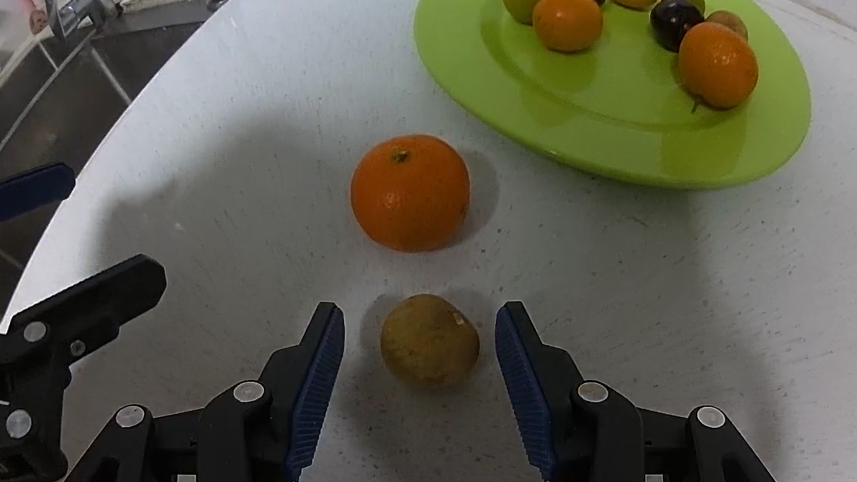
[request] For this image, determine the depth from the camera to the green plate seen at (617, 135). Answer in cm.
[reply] about 14.9 cm
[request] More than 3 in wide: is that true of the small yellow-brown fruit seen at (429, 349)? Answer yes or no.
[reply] no
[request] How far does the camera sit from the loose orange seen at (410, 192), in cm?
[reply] about 12.8 cm
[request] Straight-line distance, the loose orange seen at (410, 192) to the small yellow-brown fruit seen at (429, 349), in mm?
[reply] about 47 mm
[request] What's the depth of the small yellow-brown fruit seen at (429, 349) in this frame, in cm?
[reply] about 10.8 cm
